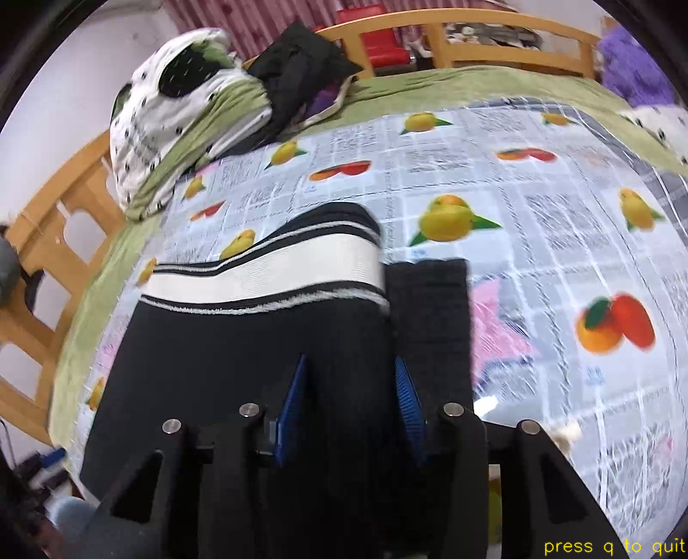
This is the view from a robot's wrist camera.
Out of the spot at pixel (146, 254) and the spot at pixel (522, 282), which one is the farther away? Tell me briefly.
The spot at pixel (146, 254), I'd say.
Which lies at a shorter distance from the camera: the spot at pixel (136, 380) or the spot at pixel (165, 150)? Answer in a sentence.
I'd say the spot at pixel (136, 380).
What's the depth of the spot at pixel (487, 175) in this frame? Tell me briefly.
24.7 cm, roughly.
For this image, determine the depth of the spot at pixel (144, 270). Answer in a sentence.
It's about 39.3 cm away.
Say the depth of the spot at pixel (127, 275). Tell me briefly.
Close to 43.3 cm.
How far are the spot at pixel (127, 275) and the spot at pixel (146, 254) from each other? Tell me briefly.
Best guess: 8.1 cm.
